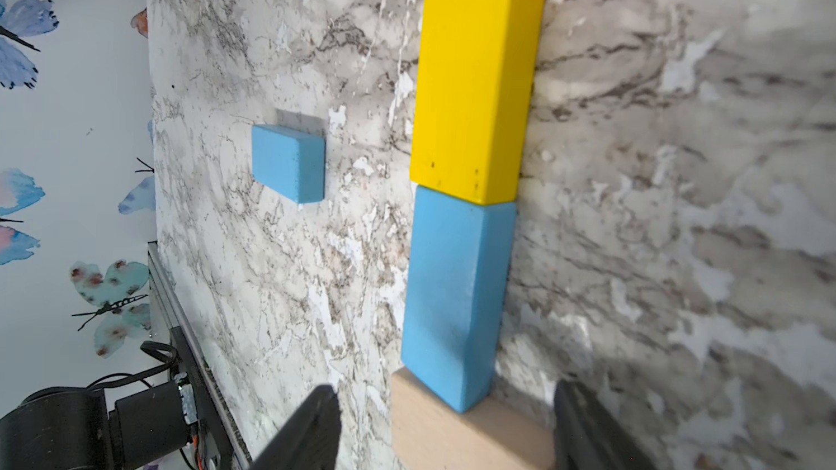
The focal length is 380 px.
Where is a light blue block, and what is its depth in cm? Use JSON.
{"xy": [463, 235], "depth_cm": 10.2}
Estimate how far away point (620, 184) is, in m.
0.086
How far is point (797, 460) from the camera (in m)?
0.068
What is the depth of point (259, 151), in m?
0.201
